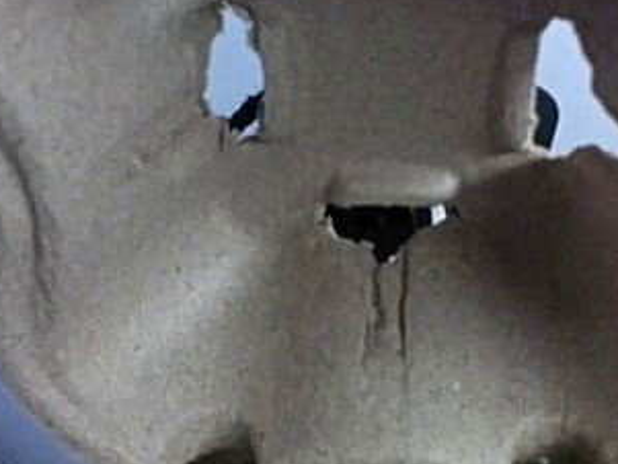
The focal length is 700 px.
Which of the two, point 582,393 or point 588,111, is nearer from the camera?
point 582,393

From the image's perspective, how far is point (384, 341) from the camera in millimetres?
97

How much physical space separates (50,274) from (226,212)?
30mm

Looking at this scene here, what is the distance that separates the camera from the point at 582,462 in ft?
0.28

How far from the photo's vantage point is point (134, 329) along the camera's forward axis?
89 mm

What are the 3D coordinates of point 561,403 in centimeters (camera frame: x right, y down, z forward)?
(3.4, 2.4, 9.1)

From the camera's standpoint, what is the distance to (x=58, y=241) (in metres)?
0.07

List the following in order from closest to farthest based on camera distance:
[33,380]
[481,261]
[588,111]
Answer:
[33,380], [481,261], [588,111]

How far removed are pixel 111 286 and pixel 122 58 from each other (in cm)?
2.8

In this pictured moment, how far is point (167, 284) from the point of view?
0.09 metres

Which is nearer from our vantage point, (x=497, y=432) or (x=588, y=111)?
(x=497, y=432)

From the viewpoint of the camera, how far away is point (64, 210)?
75mm

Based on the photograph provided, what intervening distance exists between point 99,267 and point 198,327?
0.062ft

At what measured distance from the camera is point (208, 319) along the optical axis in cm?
9.7

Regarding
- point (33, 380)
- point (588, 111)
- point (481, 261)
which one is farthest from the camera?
point (588, 111)

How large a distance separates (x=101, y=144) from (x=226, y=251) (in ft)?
0.09

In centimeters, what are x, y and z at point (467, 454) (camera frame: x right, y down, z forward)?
(2.0, 3.0, 8.9)

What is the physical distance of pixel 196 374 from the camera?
0.311 feet

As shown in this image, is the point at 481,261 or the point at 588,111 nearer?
the point at 481,261

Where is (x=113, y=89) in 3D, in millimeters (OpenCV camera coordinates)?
(-23, -16, 79)

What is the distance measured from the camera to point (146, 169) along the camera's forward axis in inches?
3.40

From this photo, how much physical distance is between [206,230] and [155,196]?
0.036ft
